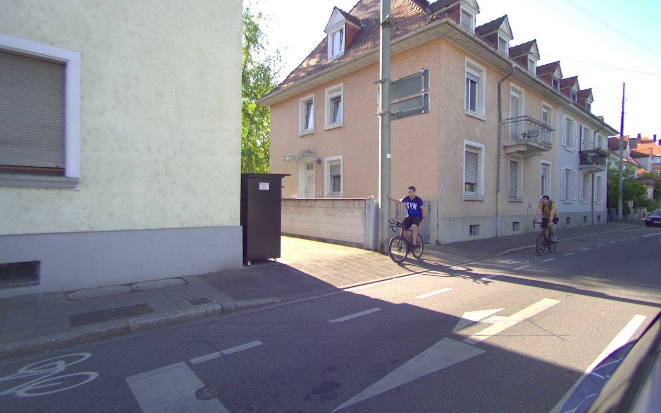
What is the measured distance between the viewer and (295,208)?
42.5 feet

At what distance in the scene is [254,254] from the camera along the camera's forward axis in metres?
7.44

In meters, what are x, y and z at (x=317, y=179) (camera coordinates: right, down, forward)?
(-0.45, -1.12, 17.44)

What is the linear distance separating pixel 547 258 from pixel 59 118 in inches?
465

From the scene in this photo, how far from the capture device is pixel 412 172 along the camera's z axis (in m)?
13.0

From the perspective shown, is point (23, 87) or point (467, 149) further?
point (467, 149)

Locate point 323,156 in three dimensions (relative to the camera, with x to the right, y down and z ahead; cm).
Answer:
(-11, -221, 1703)

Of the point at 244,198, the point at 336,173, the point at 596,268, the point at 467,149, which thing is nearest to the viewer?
the point at 244,198

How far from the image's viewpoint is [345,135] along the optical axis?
15.8m

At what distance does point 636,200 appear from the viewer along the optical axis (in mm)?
36883

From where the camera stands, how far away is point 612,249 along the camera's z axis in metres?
11.8

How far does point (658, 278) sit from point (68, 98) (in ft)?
37.4

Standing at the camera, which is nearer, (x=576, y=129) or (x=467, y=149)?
(x=467, y=149)

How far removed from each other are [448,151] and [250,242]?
8.34 m

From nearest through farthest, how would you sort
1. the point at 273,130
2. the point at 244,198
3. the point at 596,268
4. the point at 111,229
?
the point at 111,229
the point at 244,198
the point at 596,268
the point at 273,130

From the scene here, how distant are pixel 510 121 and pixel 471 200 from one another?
16.1 feet

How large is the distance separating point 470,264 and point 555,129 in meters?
15.6

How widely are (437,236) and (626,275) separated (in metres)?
5.31

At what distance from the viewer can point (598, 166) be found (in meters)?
23.1

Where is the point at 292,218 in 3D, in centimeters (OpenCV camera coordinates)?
(-127, 57, 1311)

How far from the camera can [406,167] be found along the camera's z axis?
43.3ft

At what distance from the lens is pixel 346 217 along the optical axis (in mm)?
10791

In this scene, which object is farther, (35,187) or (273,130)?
(273,130)
